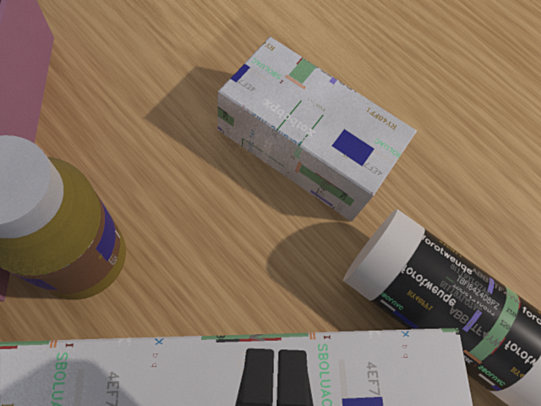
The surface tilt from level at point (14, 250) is 63 deg.
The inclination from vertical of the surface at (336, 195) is 0 deg.
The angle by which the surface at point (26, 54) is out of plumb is 0 deg.
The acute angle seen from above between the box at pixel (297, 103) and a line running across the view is 35 deg.
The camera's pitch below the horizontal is 68 deg.
